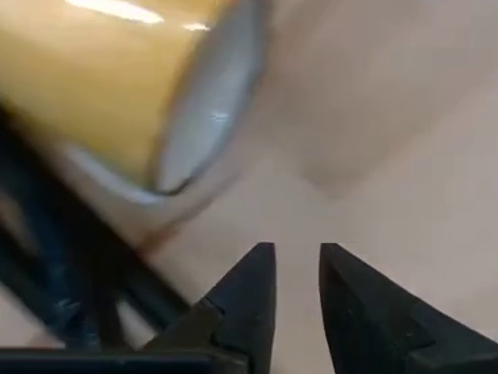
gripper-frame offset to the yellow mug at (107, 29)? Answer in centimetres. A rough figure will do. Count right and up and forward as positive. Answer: [-6, 6, 6]
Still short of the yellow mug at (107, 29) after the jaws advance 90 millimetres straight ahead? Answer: No
